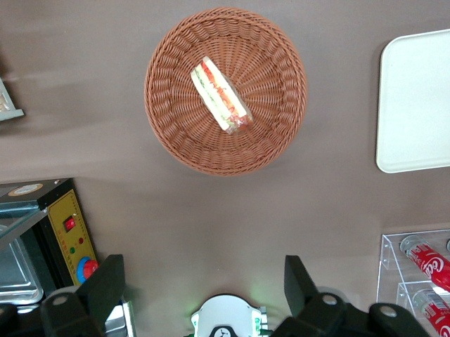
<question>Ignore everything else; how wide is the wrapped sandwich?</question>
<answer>About 5.2 cm</answer>
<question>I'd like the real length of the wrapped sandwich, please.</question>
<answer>About 14.8 cm</answer>
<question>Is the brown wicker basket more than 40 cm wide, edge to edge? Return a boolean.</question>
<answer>False</answer>
